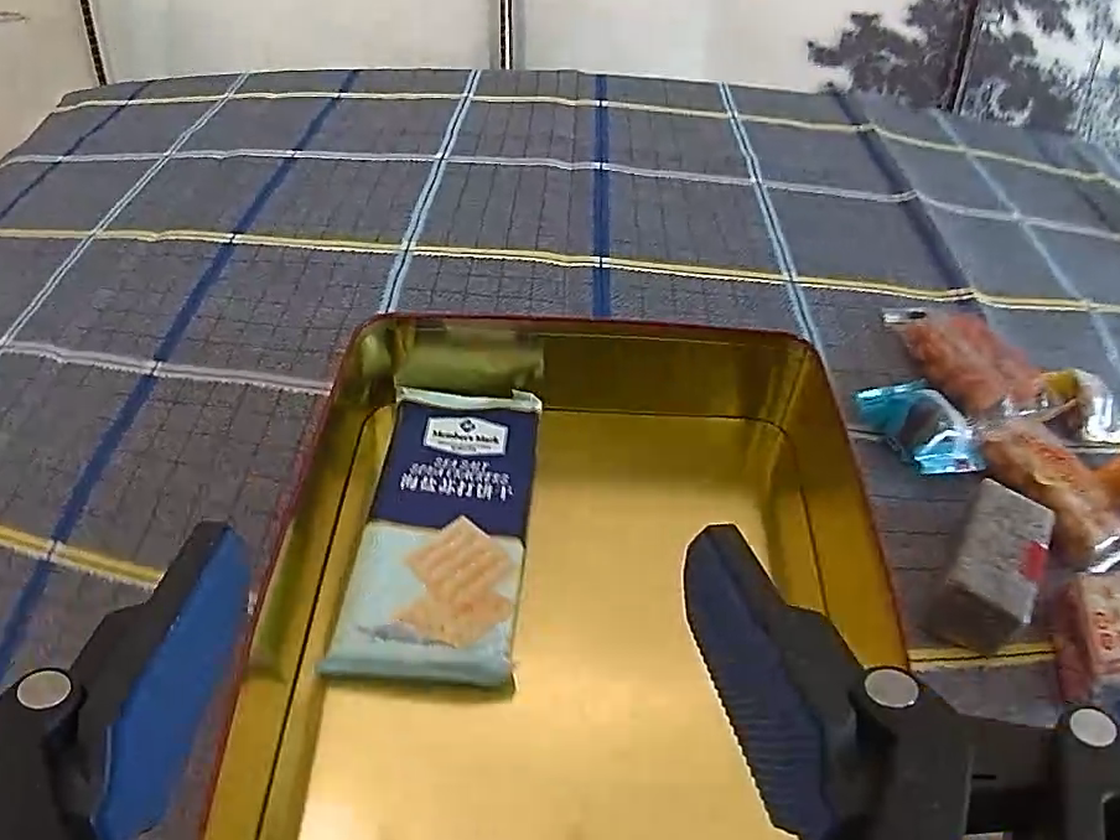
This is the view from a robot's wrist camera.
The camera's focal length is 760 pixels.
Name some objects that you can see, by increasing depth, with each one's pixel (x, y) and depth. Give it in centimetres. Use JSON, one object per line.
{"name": "grey box", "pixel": [989, 592], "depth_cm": 20.6}
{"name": "blue cracker packet", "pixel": [431, 594], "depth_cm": 23.3}
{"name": "blue snack packet", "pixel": [923, 428], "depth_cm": 27.1}

